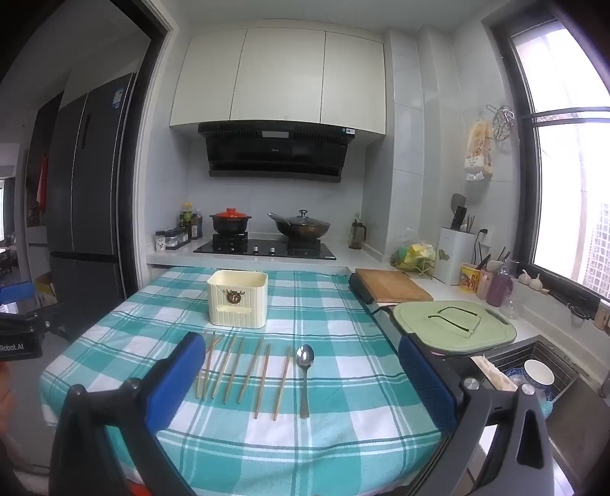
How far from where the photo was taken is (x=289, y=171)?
1403mm

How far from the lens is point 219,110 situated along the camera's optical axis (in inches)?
40.12

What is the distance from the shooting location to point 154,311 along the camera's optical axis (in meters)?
0.615

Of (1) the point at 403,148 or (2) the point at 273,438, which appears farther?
(1) the point at 403,148

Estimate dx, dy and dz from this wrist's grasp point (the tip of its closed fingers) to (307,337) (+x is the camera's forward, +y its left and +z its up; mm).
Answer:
(460, -17, -155)

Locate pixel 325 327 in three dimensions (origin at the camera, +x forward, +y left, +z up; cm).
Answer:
(64.5, -6.9, -18.0)

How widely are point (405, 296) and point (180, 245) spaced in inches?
45.89

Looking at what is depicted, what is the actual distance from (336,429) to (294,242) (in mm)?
1064

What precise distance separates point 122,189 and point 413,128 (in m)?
1.516

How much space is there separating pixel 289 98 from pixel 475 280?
126.1 centimetres

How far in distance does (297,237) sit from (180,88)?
3.826 feet

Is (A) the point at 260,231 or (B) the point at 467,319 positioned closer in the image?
(B) the point at 467,319

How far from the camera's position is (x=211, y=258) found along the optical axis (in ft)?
3.461

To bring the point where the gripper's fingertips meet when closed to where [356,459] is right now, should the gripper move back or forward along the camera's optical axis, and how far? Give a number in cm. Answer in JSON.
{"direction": "forward", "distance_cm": 11.7}

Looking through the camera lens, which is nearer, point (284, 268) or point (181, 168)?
point (284, 268)

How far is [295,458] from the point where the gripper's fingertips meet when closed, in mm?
274

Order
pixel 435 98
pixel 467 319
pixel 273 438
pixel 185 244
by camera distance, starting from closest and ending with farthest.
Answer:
pixel 273 438 < pixel 467 319 < pixel 435 98 < pixel 185 244

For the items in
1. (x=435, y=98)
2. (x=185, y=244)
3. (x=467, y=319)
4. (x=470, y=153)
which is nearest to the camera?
(x=467, y=319)

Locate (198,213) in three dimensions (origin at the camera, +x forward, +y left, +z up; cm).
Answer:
(146.1, 69.2, 34.0)

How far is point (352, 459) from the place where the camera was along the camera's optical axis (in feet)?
0.810

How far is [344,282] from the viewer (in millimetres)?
1020

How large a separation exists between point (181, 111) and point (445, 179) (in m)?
1.448

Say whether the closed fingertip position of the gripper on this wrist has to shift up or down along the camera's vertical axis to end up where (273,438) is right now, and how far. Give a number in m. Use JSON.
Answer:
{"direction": "down", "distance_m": 0.232}

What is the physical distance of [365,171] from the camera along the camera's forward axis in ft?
4.918

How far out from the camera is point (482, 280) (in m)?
0.727

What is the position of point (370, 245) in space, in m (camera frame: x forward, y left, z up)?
(1.385, -0.423, 0.113)

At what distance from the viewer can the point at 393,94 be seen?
94.1cm
